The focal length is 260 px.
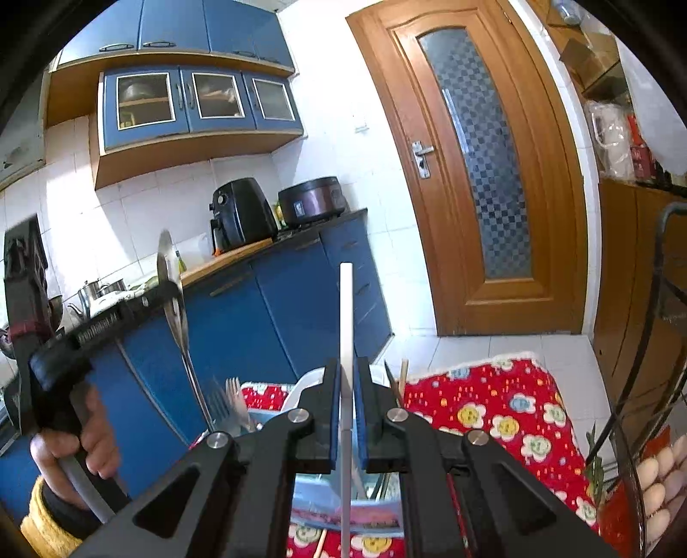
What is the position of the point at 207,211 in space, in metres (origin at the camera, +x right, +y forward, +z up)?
(-0.686, 1.144, 0.437)

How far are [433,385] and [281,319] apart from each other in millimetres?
639

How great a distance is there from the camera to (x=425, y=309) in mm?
1455

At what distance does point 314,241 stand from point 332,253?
12.4cm

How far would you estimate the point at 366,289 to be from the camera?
137.8cm

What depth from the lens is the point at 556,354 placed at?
955 millimetres

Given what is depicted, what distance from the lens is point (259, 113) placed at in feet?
3.330

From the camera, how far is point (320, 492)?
0.500 feet

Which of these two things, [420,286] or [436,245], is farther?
[420,286]

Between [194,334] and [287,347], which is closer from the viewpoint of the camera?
[194,334]

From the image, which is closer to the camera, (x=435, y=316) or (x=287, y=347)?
(x=287, y=347)

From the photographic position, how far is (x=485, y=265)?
45.37 inches

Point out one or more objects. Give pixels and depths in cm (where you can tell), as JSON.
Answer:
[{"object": "white bowl", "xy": [292, 398]}, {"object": "spoon", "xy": [177, 320], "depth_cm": 19.2}, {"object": "wire rack", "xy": [661, 301]}, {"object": "straight white stick-like utensil", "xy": [346, 318], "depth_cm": 13.5}, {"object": "red flowered cloth", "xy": [494, 412], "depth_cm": 28.3}, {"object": "light blue utensil caddy", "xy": [326, 494], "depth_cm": 15.2}]

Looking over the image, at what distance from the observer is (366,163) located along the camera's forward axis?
1.237m

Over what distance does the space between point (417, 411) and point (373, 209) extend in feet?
3.887

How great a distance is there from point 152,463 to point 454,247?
145.0 centimetres

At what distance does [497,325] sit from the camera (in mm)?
1229

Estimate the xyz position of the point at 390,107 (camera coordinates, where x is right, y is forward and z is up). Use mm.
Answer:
(219, 1009, 917)
